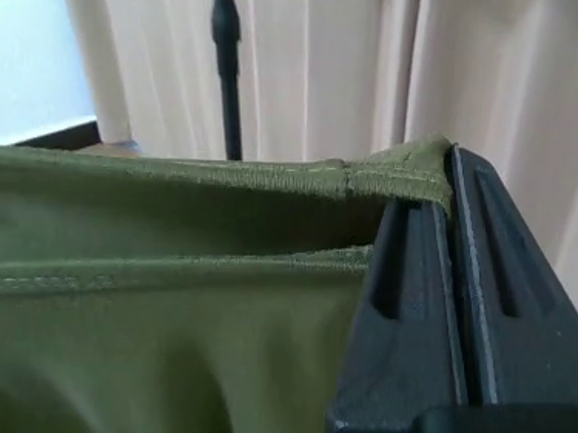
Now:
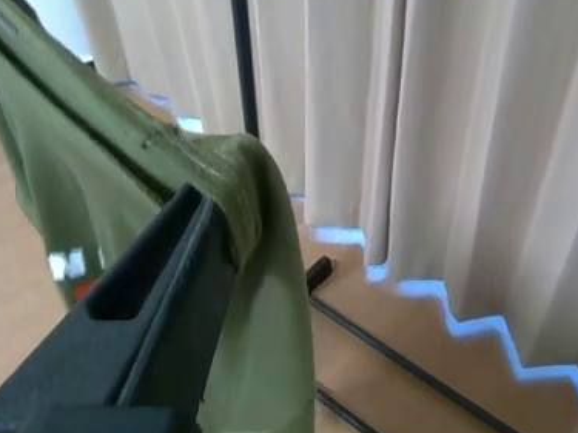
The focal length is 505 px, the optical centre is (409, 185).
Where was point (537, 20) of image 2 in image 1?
[545, 119]
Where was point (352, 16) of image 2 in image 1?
[352, 101]
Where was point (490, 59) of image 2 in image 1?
[496, 152]
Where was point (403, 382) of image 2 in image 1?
out of view
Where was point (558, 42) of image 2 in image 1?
[569, 142]
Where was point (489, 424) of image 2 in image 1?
out of view
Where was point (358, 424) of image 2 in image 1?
out of view
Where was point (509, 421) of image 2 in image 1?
out of view
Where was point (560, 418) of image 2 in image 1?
out of view
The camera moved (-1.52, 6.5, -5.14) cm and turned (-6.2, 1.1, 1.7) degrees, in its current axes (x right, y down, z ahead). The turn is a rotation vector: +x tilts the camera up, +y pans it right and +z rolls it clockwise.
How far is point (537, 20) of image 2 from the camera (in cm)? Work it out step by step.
In image 1: (545, 119)
Lens distortion: small
Corrected for the turn = (545, 119) rotated by (6.2, -1.1, -1.7) degrees = (534, 59)
Disparity in y = 59 - 20 = 39 px
Pixels from centre = 59 - 185 = -126 px
Depth = (focal length * move down - pixels from centre * move ahead) / disparity = (505 * 6.5 - (-126) * (-5.14)) / 39 = (3282.5 - 647.64) / 39 = 2634.86 / 39 = 67.6 cm
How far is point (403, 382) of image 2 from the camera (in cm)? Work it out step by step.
In image 1: out of view, so can't triangulate
Estimated depth: about 98.9 cm
